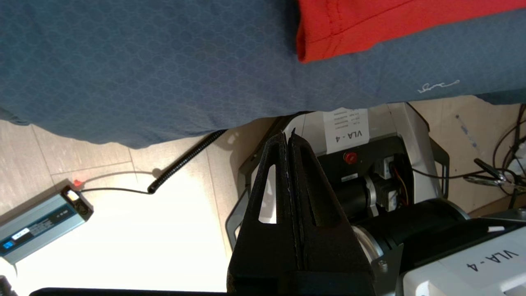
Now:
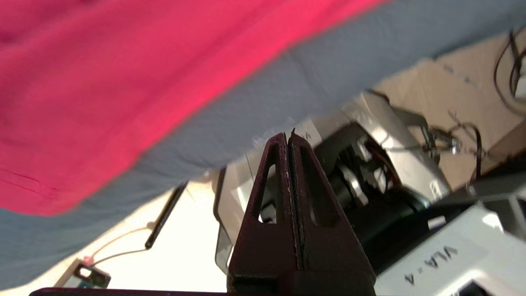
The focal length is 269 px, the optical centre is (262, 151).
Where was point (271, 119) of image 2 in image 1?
[454, 70]
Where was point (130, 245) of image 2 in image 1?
[131, 184]
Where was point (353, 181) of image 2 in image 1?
[372, 192]
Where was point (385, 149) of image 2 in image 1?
[412, 171]
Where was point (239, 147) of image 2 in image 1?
[412, 86]
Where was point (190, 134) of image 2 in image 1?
[406, 49]
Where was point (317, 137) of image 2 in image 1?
[365, 136]
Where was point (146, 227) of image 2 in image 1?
[152, 172]
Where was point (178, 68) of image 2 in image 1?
out of view
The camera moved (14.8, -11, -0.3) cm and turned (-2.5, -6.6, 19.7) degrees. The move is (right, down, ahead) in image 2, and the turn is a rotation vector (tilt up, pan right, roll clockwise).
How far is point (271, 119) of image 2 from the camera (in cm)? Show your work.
In image 1: (454, 70)
Lens distortion: small
With the camera's turn undone = (454, 70) rotated by (2.5, 6.6, -19.7) degrees = (462, -23)
Disparity in x = 462 − 271 = 191 px
Pixels from centre = 462 − 262 = 200 px
Depth = (focal length × move right − pixels from centre × move ahead) ÷ disparity = (269 × 14.8 − 200 × (-0.3)) ÷ 191 = (3981.2 − (-60)) ÷ 191 = 4041.2 ÷ 191 = 21.2 cm
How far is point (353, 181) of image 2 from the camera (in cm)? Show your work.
In image 1: (372, 192)
Lens distortion: small
With the camera's turn undone = (372, 192) rotated by (2.5, 6.6, -19.7) degrees = (415, 135)
Disparity in x = 415 − 353 = 62 px
Pixels from centre = 415 − 262 = 153 px
Depth = (focal length × move right − pixels from centre × move ahead) ÷ disparity = (269 × 14.8 − 153 × (-0.3)) ÷ 62 = (3981.2 − (-45.9)) ÷ 62 = 4027.1 ÷ 62 = 65.0 cm
